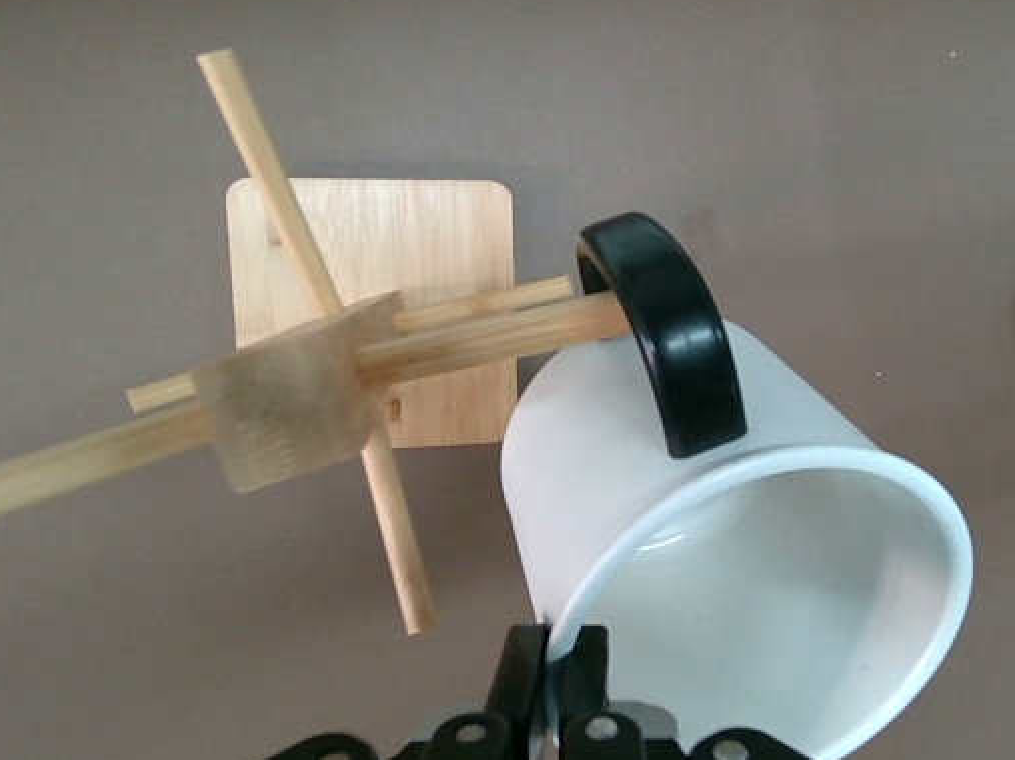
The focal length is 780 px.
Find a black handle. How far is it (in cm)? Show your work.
Position in the image: (629, 259)
Edge pixels: (608, 220), (725, 441)
Size in the image = sqrt((725 - 608)^2 + (441 - 220)^2) = 250 px
Actual size: about 5.0 cm
Depth = focal length * actual size / size in the image = 780 * 5.0 / 250 = 15.6 cm
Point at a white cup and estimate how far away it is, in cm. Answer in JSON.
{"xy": [775, 579], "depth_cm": 21.8}
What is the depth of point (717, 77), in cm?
49.5
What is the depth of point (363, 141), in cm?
45.6
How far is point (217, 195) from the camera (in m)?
0.442
